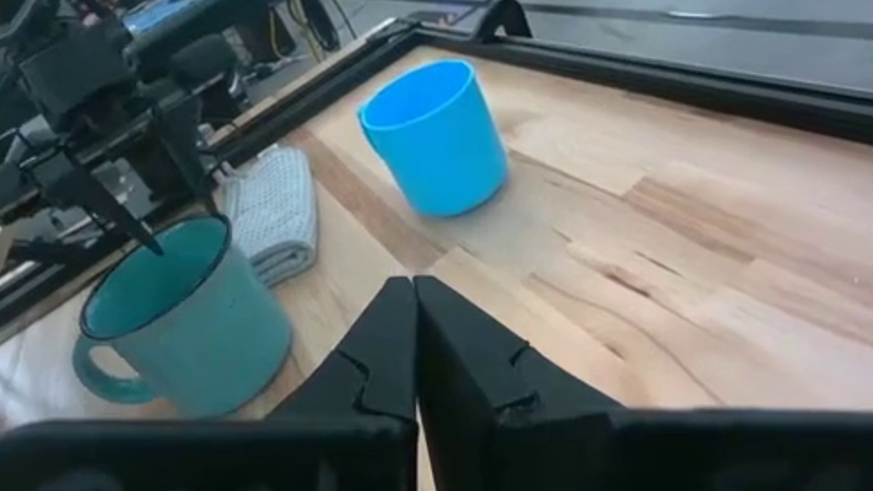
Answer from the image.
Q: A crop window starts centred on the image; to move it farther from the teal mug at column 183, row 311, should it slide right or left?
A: right
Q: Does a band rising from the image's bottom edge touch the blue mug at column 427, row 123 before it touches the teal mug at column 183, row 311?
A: no
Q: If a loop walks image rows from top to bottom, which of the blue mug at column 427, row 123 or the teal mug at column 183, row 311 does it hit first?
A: the blue mug
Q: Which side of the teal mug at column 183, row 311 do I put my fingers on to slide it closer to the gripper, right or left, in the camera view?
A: left
